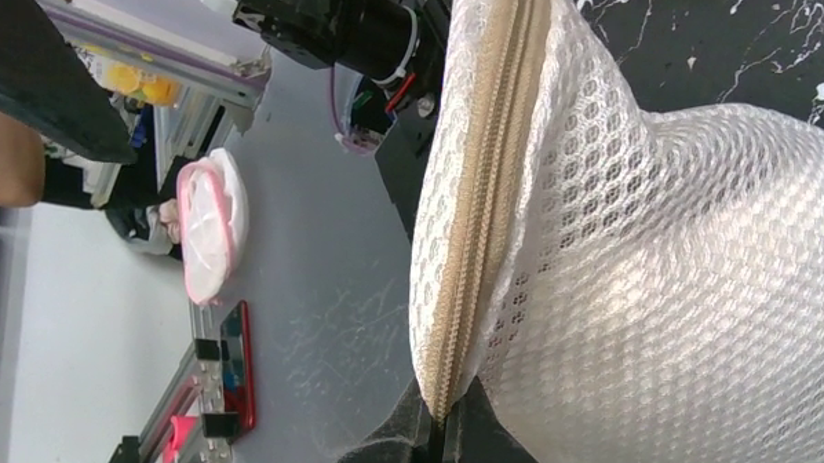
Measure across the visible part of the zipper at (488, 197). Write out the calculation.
True size: about 1.1 cm
Endpoints: (457, 192), (516, 202)
Size in the image = sqrt((516 - 457)^2 + (202 - 192)^2) = 60 px
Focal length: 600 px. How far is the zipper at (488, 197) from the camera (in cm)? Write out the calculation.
Depth = focal length * true size / size in the image = 600 * 1.1 / 60 = 11.0 cm
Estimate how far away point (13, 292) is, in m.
2.185
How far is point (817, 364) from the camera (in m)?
0.149
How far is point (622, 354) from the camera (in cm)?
13.6
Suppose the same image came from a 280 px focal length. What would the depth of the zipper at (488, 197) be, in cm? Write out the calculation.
Depth = focal length * true size / size in the image = 280 * 1.1 / 60 = 5.1 cm
